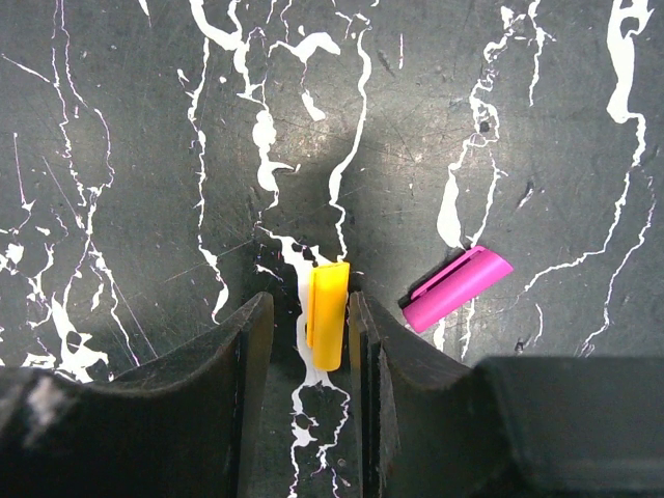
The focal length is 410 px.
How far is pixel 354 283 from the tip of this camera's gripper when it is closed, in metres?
0.019

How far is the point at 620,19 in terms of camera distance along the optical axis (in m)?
0.138

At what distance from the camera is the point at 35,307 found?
6.40 inches

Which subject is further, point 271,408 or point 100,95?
point 271,408

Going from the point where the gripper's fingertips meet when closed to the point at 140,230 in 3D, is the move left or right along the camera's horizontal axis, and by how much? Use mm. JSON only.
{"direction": "left", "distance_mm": 66}

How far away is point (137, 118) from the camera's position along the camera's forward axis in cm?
14.8

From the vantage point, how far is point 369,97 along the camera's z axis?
0.474 feet

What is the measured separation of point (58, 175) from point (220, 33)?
0.264 feet

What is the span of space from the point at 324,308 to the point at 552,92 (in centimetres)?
11.2

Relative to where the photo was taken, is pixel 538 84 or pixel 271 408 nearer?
pixel 538 84

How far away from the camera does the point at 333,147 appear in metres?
0.148

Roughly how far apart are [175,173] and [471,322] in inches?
4.98

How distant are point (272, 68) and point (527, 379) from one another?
0.454ft

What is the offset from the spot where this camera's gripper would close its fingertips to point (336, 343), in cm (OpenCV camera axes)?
(1.0, 1.7, 0.3)

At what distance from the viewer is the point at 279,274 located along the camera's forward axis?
0.158m

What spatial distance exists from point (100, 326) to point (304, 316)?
0.272 feet

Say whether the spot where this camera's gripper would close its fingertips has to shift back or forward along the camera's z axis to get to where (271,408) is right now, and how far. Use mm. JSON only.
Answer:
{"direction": "forward", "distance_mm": 20}

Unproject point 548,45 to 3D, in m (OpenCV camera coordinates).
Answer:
(0.075, -0.072, 0.140)

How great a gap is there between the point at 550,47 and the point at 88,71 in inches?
6.43

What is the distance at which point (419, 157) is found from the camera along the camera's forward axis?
5.84 inches

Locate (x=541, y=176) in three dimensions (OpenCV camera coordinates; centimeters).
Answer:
(7.6, -2.8, 14.9)

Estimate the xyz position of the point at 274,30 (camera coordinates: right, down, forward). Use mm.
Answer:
(-20, -77, 141)

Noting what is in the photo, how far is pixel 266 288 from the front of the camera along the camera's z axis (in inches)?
6.26

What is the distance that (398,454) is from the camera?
6.5 centimetres
